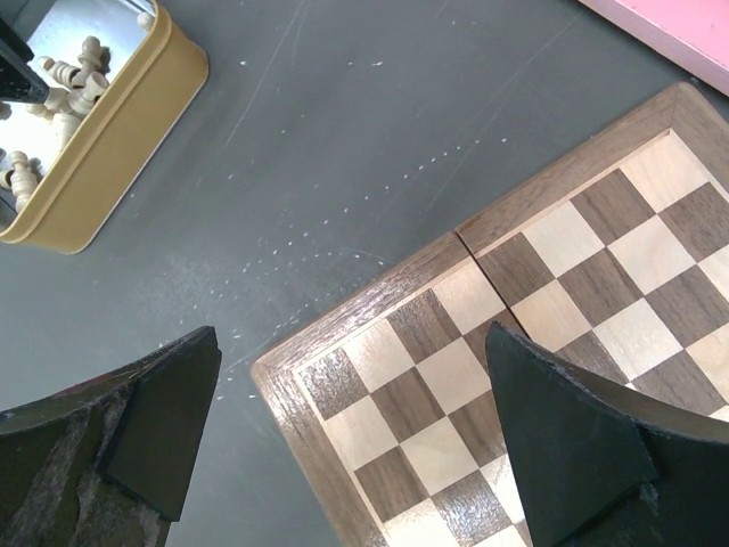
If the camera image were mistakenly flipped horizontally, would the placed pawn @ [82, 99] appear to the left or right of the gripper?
Right.
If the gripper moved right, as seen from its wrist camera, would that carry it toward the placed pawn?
No.
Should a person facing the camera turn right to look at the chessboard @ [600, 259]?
No.
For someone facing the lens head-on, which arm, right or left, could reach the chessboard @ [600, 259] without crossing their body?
Left.
